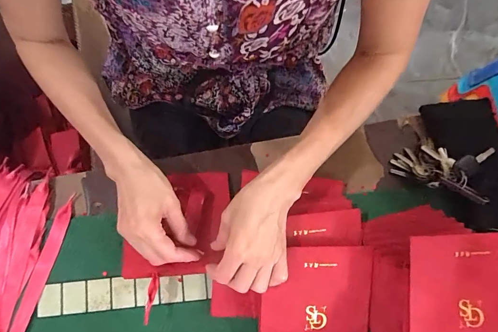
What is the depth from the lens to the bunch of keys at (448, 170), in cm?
44.6
